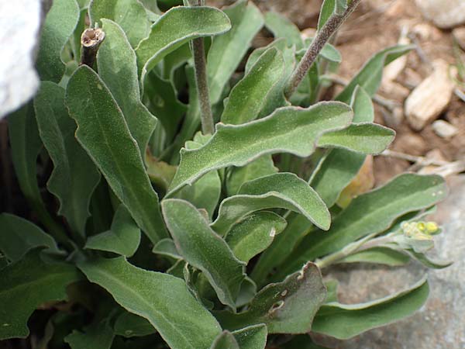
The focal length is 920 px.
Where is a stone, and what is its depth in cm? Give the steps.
Pixel: (429, 97)
Endpoints: (411, 127), (448, 64)
Size in pixels = sqrt((448 - 411)^2 + (127 - 64)^2) = 73 px
Actual size ≈ 2.5 cm
Depth = focal length * actual size / size in pixels = 920 * 2.5 / 73 = 31.5 cm
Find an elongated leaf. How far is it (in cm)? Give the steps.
Pixel: (270, 139)
Endpoints: (177, 169), (349, 108)
Size in pixels = sqrt((349 - 177)^2 + (169 - 108)^2) = 182 px
Actual size ≈ 4.4 cm
Depth = focal length * actual size / size in pixels = 920 * 4.4 / 182 = 22.2 cm
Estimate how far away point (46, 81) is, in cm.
22.9
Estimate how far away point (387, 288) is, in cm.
27.2
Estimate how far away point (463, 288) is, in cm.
26.1
